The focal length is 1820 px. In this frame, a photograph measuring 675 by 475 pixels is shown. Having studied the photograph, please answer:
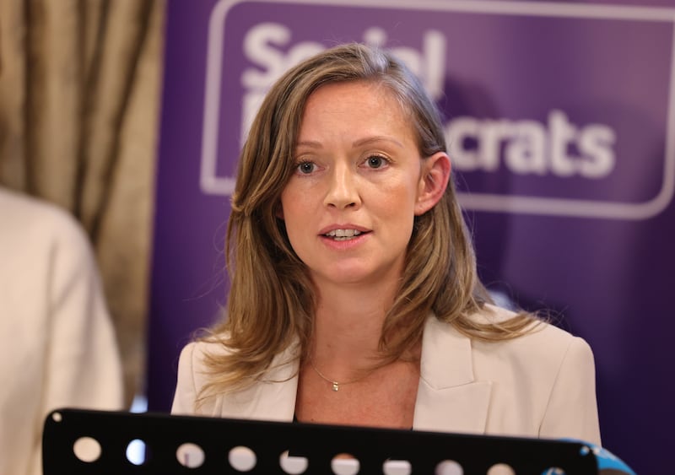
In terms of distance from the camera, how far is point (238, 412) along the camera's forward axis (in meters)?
3.36

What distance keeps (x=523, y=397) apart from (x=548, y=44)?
178 cm

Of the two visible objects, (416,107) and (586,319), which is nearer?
(416,107)

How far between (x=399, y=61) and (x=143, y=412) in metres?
1.51

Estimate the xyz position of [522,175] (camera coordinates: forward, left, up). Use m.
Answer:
(4.77, -0.49, 0.16)

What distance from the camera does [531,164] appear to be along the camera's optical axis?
4.76m

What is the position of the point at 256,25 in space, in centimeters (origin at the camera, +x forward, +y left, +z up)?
(489, 22, 57)

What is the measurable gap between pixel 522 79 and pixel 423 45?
0.92 ft

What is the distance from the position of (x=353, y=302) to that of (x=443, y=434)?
138 centimetres

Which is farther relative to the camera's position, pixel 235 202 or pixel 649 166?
pixel 649 166

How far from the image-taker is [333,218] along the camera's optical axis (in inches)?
122

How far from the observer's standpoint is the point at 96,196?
524 cm

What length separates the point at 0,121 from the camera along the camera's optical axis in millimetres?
5141

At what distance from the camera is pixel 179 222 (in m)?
5.06

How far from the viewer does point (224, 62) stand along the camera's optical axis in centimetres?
495

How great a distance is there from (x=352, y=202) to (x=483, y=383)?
0.40 meters

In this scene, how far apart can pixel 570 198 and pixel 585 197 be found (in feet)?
0.13

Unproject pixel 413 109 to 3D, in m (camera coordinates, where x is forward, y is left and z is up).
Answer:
(3.28, -0.14, 0.23)

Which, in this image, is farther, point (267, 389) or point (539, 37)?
point (539, 37)

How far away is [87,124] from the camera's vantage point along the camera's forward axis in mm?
5258

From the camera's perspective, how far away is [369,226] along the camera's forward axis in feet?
10.2
